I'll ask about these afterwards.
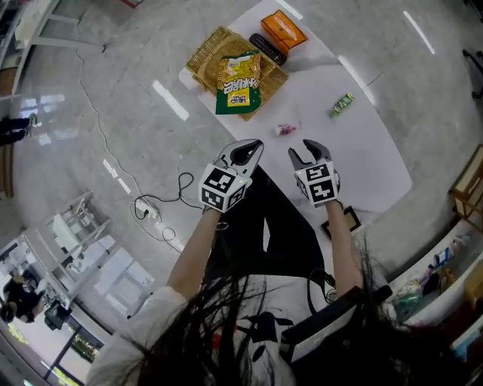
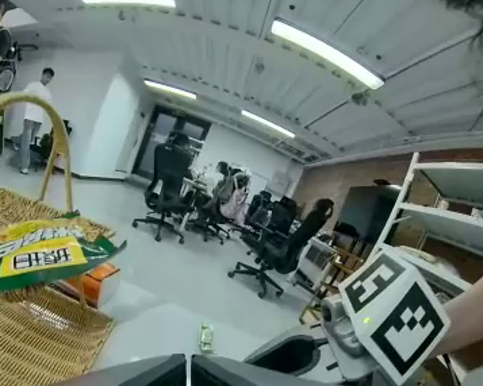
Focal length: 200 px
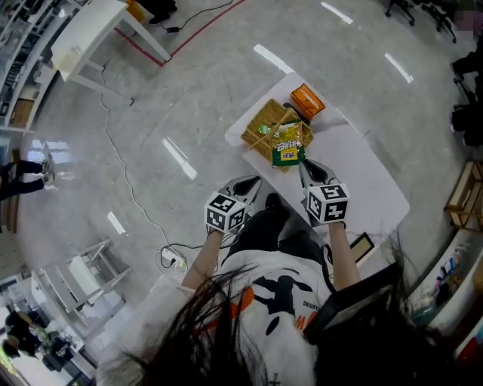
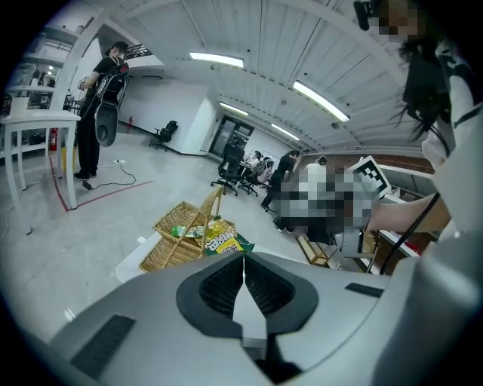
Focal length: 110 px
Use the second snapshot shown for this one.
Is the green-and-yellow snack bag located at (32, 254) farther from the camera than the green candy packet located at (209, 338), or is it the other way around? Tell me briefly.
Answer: The green candy packet, I'd say.
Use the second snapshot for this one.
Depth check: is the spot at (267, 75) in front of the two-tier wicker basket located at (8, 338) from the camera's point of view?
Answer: no
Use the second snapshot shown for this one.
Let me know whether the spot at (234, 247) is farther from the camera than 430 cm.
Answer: no
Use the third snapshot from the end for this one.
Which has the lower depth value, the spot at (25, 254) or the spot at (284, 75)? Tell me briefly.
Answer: Closer: the spot at (25, 254)
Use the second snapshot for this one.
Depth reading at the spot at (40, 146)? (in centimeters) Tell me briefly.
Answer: Around 280.7 cm.
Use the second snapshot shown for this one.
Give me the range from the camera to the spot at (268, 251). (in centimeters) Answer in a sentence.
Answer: I'd estimate 196.5 cm.
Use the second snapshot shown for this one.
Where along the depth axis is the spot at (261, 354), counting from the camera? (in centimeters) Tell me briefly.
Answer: Around 18.3 cm.
